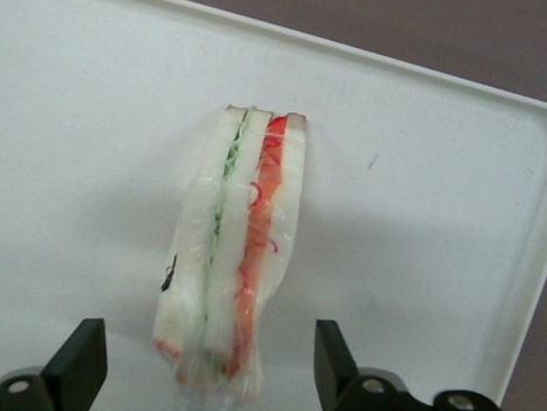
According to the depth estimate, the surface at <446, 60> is 25.7 cm from the camera.
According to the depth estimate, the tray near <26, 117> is 23.7 cm from the camera.
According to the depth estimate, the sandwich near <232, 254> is 21.0 cm from the camera.
